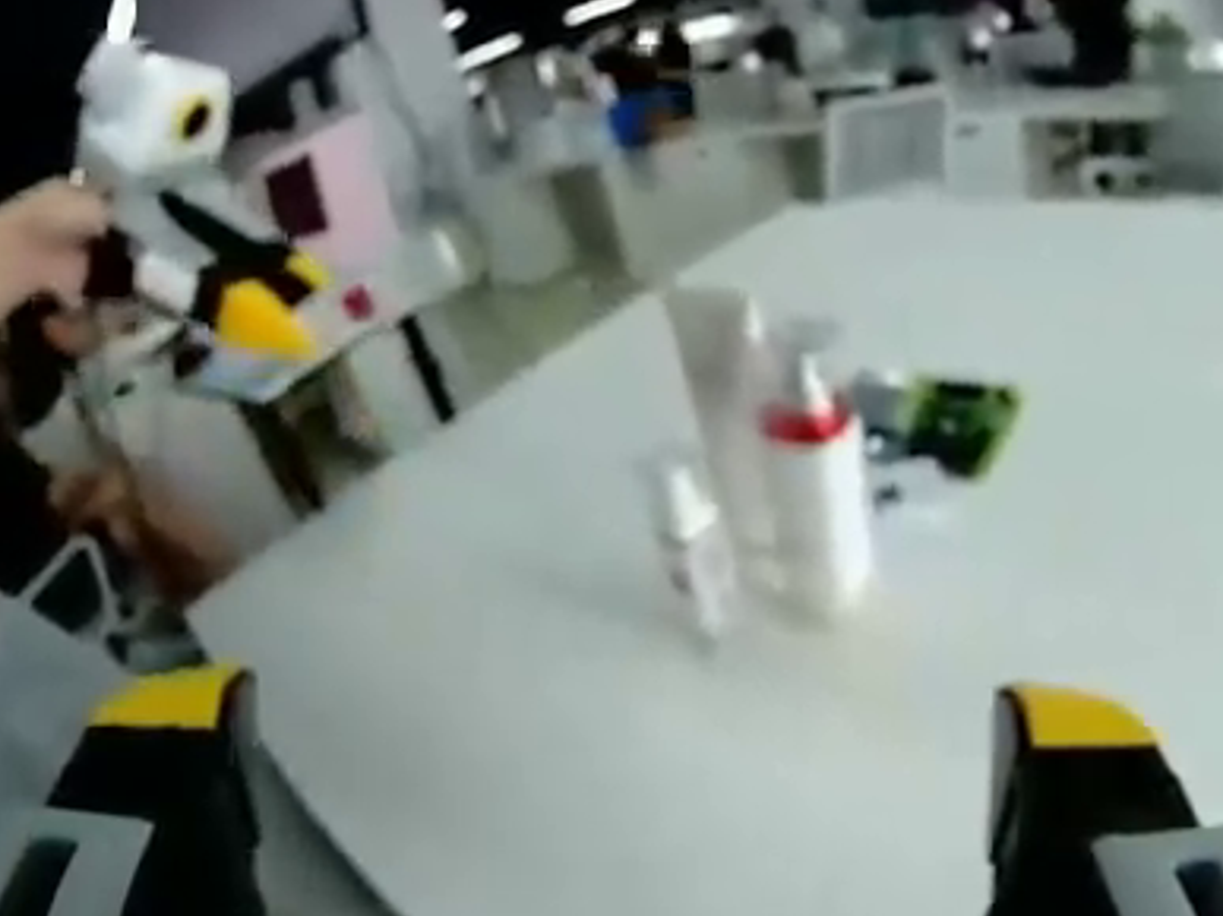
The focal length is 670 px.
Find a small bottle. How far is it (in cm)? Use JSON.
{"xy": [816, 456], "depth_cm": 29.8}
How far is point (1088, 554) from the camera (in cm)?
31.6
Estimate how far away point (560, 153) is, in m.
3.380
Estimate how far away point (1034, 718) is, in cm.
7.8
